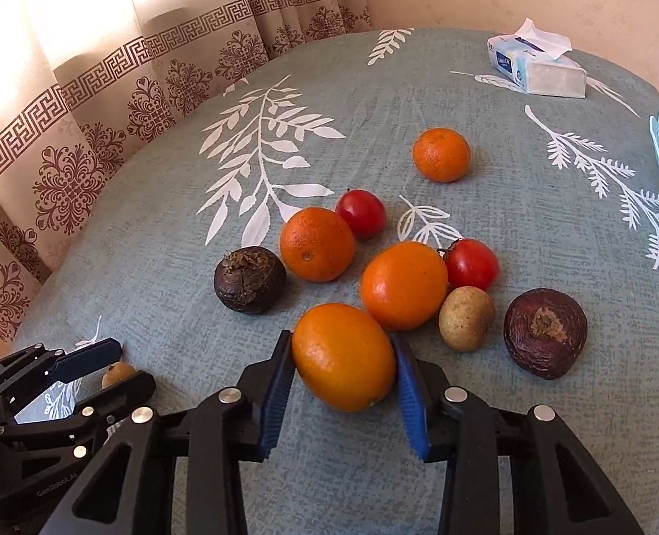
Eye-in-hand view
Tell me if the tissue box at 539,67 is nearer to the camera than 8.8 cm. No.
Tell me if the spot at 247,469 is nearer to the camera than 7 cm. No.
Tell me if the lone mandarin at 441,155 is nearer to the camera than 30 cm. Yes.
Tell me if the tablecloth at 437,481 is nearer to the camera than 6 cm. No.
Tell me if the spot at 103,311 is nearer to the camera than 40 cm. Yes.
